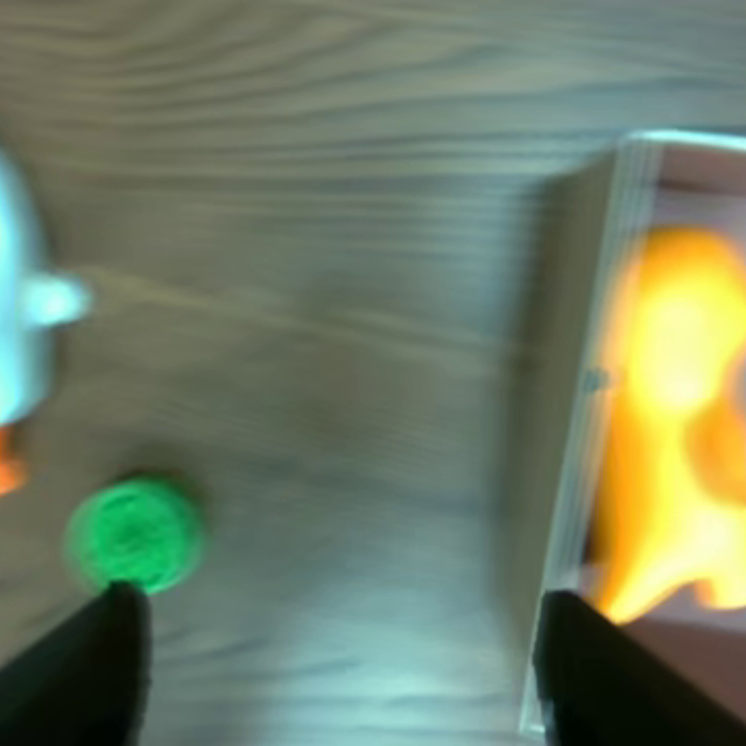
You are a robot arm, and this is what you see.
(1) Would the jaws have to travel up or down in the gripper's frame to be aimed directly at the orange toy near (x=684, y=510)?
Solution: down
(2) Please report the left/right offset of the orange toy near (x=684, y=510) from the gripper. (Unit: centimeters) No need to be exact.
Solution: right: 12cm
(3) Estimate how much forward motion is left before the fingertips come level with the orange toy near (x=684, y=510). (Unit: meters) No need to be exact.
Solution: roughly 0.12m
